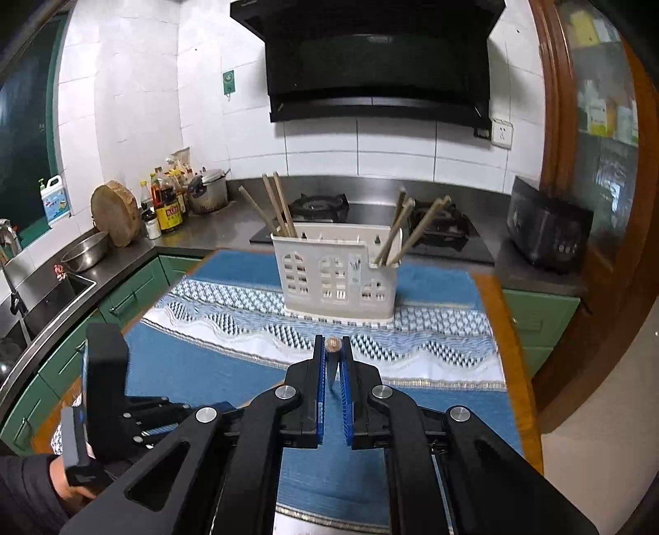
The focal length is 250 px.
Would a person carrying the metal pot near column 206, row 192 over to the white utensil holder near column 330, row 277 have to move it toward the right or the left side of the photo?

Right

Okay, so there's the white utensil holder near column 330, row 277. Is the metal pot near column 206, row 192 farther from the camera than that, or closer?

Farther

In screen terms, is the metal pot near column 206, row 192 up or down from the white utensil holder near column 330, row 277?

Up

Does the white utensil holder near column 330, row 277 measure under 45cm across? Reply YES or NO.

YES

